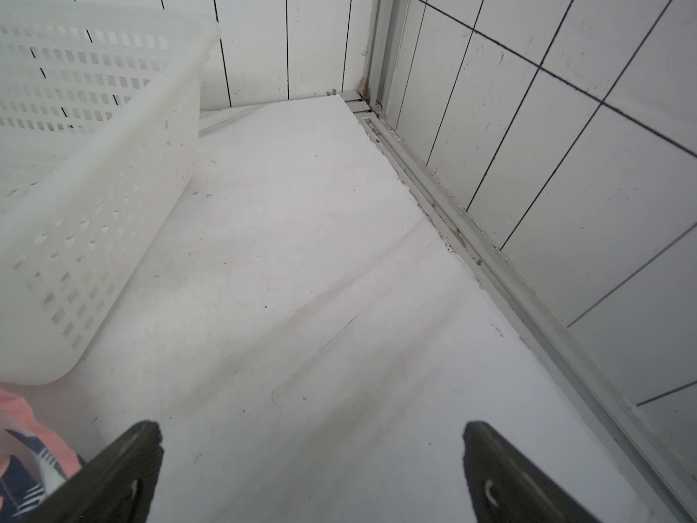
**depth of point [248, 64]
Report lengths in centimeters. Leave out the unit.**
36.4

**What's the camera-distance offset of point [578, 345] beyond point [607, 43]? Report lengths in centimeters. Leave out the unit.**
3.8

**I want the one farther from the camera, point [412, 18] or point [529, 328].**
point [412, 18]

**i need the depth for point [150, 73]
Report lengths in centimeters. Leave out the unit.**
25.1

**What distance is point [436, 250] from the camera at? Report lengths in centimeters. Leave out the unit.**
25.9

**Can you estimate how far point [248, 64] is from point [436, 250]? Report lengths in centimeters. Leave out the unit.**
30.4

